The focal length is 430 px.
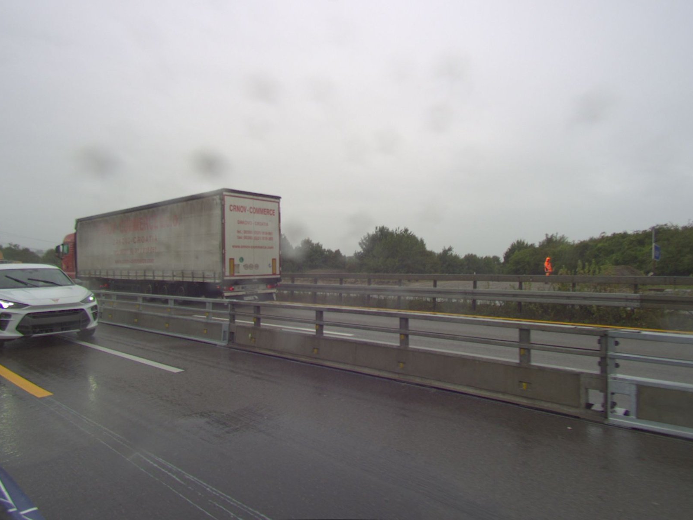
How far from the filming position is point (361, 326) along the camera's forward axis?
10.4 m

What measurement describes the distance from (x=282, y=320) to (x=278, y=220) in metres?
3.56

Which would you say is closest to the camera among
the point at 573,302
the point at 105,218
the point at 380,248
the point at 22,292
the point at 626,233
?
the point at 22,292

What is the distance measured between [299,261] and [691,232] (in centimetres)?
4408

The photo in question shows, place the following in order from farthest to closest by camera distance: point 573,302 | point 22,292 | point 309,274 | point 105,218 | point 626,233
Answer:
point 626,233
point 105,218
point 309,274
point 573,302
point 22,292

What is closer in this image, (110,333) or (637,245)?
(110,333)

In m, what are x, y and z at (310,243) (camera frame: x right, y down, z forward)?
(-1.27, -0.58, 15.28)

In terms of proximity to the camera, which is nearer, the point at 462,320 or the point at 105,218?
the point at 462,320

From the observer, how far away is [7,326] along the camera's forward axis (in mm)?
8688

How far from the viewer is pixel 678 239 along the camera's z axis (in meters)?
41.4

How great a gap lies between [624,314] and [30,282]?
13340mm

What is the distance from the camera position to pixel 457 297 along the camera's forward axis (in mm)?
12946

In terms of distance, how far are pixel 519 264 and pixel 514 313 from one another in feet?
191

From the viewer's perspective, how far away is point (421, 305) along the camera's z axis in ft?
47.7

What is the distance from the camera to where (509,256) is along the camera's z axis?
76611mm

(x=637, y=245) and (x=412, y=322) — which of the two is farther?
(x=637, y=245)

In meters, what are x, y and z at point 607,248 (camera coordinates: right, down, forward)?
(28.95, -1.25, 48.67)

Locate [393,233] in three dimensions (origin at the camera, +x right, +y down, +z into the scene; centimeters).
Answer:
(728, -396, 6739)

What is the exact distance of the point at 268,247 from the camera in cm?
1369

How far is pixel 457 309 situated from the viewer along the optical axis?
1349 centimetres

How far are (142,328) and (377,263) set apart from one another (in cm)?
5579

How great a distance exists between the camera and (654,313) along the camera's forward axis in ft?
32.9

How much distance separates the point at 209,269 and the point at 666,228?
47433 mm
